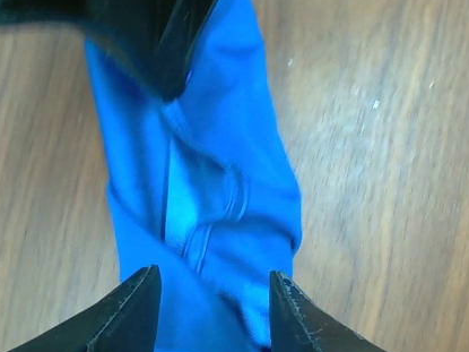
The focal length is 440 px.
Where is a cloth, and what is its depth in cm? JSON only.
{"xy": [203, 192], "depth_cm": 19.2}
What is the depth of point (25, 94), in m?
0.209
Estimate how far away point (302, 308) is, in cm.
10.6
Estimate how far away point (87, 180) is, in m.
0.209
